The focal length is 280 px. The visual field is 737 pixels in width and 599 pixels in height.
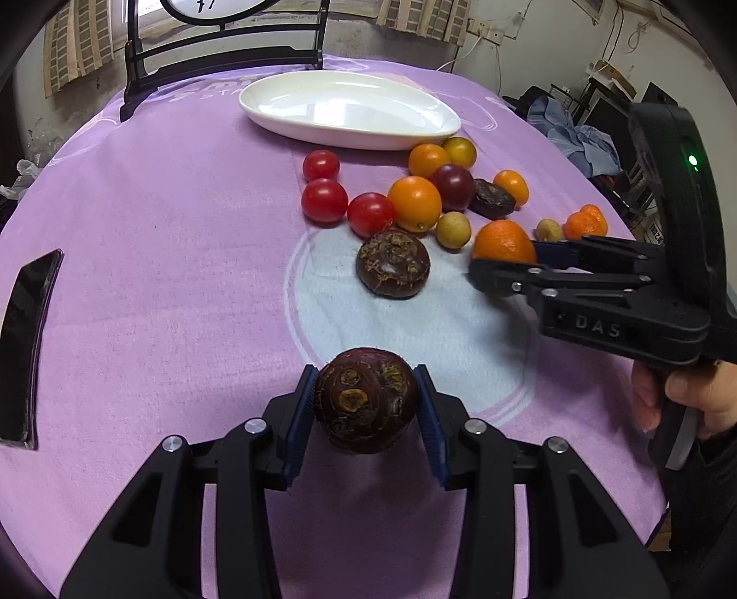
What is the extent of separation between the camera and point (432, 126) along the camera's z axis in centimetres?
29.2

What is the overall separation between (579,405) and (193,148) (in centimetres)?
38.9

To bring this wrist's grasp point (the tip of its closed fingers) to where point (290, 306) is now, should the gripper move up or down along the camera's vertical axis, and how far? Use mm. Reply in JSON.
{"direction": "up", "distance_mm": 33}

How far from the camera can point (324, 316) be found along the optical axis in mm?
146

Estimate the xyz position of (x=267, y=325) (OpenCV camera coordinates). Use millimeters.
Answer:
(-49, 11, 138)

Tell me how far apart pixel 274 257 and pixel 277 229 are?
2.4cm

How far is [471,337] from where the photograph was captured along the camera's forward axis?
0.509 feet

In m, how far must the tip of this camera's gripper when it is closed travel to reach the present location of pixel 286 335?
0.043

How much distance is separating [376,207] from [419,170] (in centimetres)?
8.5

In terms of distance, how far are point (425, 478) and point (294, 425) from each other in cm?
7.1

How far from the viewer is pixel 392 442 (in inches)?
3.95

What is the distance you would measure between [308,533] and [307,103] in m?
0.403

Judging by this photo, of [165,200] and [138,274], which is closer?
[138,274]

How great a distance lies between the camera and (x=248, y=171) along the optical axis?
0.200 metres

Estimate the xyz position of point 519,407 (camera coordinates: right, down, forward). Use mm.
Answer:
(88, 59, 136)

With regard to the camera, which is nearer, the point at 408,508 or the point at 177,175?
the point at 408,508

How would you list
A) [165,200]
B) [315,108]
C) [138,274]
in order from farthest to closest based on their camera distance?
[315,108]
[165,200]
[138,274]

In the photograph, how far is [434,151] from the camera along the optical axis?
210 millimetres

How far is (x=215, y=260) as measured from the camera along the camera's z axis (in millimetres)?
153

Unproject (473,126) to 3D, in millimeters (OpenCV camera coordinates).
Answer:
(161, -261, 336)

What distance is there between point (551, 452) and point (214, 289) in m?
0.168

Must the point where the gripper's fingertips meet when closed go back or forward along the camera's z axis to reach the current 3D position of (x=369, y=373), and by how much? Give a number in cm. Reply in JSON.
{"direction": "back", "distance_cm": 2.7}

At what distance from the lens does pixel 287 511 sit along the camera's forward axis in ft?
0.308

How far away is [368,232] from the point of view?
169 millimetres

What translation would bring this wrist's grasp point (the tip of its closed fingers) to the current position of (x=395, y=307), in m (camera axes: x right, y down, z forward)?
(0.018, -0.032, 0.027)

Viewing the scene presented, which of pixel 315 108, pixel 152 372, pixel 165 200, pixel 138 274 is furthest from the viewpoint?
pixel 315 108

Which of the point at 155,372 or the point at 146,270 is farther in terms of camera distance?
the point at 146,270
